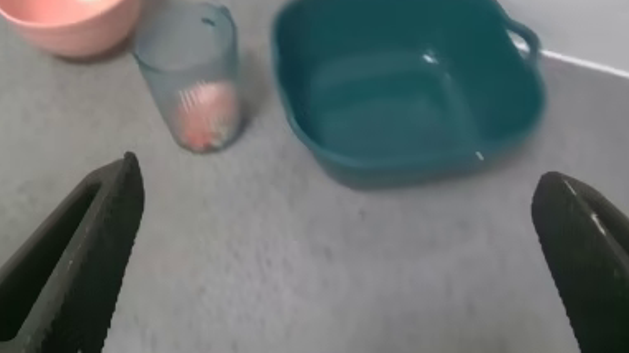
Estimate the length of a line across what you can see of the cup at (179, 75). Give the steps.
True size ~ 7.6 cm
Endpoints: (144, 78), (238, 72)
Size in pixels = sqrt((238 - 144)**2 + (78 - 72)**2) = 94 px
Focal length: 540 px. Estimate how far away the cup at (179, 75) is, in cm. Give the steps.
Distance = focal length * true size / size in pixels = 540 * 7.6 / 94 = 43.7 cm
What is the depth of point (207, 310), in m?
0.420
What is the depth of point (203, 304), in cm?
42.4
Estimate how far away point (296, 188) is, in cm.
48.0
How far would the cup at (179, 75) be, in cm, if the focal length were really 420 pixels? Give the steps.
Distance = focal length * true size / size in pixels = 420 * 7.6 / 94 = 34.0 cm
